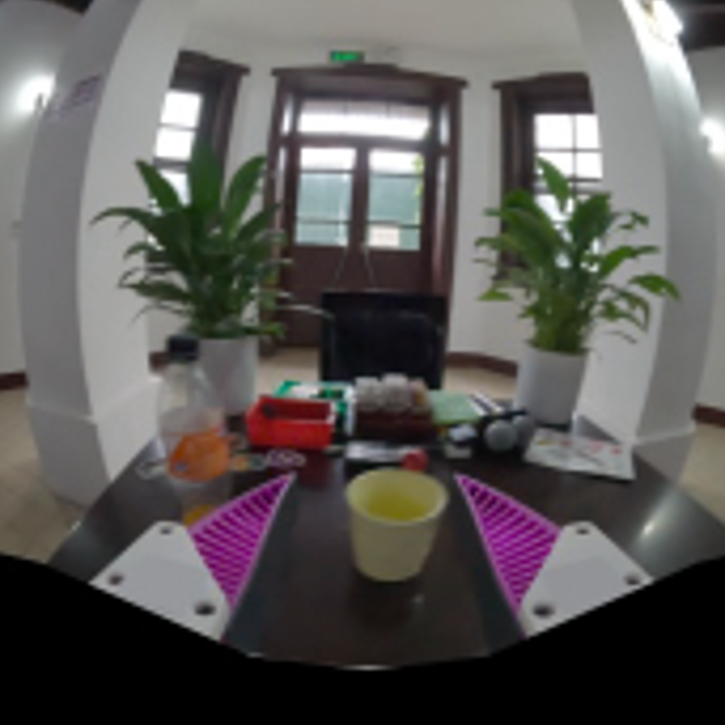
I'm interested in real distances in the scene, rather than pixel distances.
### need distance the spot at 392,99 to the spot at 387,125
0.34 m

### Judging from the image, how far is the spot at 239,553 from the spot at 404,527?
0.18 m

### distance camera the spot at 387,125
3.39 m

